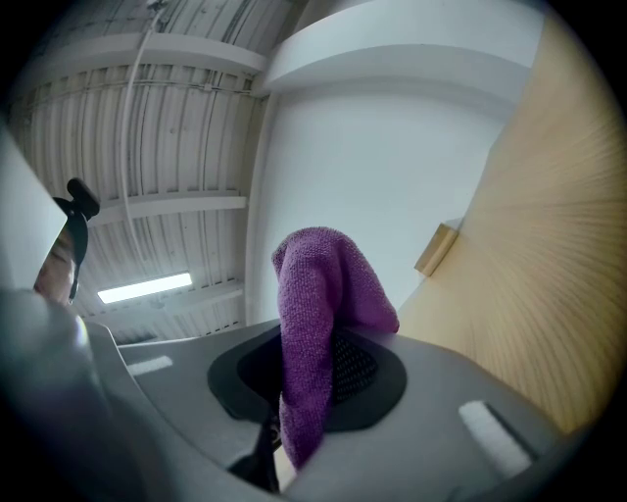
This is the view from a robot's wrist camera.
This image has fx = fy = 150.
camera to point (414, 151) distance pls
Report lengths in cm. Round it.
approx. 58 cm
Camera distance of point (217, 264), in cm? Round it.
approx. 216 cm
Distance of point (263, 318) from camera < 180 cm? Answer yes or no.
no
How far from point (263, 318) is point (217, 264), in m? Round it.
approx. 1.20 m
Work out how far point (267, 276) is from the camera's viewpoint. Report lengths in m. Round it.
approx. 1.91 m
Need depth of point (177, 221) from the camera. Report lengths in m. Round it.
approx. 1.46 m
